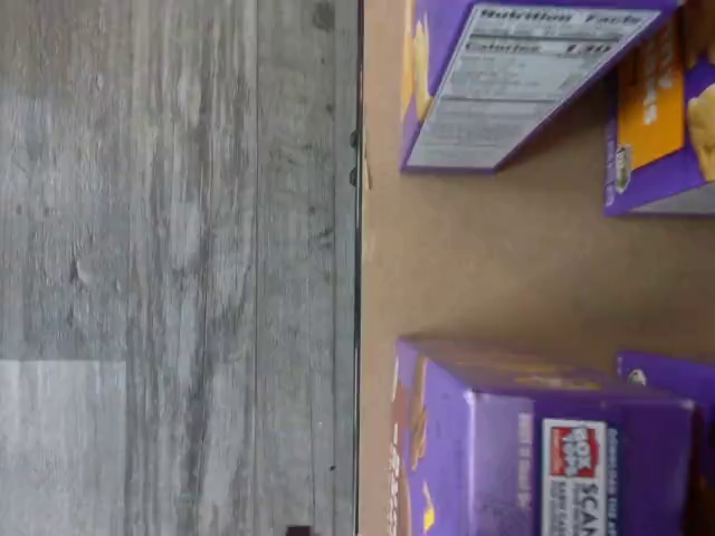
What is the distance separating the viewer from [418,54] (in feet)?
0.774

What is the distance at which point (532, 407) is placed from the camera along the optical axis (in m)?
0.138

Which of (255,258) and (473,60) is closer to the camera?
(473,60)

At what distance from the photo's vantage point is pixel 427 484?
194 millimetres

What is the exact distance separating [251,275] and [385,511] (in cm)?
16.0

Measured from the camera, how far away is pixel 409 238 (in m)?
0.343

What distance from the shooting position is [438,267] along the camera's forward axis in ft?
1.123

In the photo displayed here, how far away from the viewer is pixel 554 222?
1.126 ft

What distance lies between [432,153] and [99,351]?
23.8 cm

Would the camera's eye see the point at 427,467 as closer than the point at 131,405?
Yes

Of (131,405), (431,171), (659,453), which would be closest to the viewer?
(659,453)

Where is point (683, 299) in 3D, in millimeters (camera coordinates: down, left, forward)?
(10, -160, 344)

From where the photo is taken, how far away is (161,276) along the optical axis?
40.5 centimetres

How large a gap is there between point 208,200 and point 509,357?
24.4cm

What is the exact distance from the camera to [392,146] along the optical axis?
34.4 cm

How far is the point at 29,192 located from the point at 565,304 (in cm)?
31.5

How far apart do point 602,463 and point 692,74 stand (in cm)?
18.1

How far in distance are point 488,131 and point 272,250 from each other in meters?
0.190

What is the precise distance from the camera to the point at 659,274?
344 mm

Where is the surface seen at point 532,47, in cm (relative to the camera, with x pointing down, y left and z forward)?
(-5.8, -4.1, 17.0)

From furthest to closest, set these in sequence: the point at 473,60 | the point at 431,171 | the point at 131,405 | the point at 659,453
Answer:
the point at 131,405 > the point at 431,171 > the point at 473,60 > the point at 659,453

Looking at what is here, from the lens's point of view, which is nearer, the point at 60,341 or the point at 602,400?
the point at 602,400

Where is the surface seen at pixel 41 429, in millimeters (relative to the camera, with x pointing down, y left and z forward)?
(88, 192, 401)
